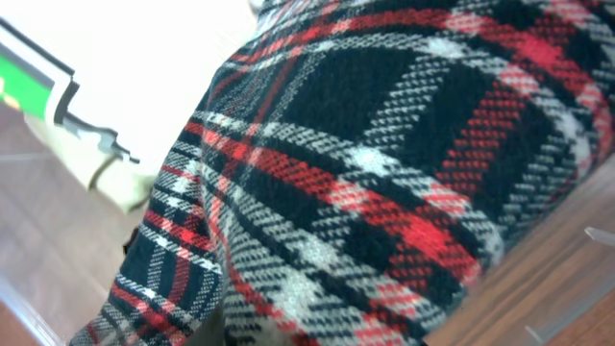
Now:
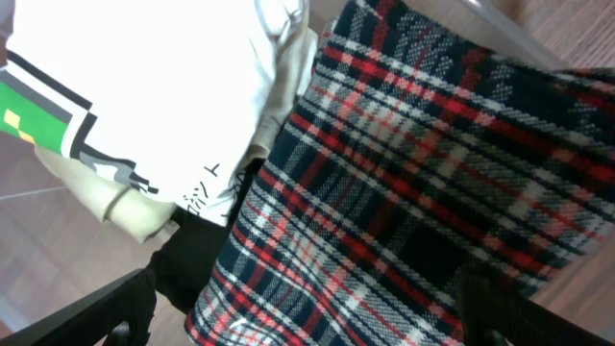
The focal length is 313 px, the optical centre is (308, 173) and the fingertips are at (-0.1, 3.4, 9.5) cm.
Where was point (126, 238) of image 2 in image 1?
[112, 209]
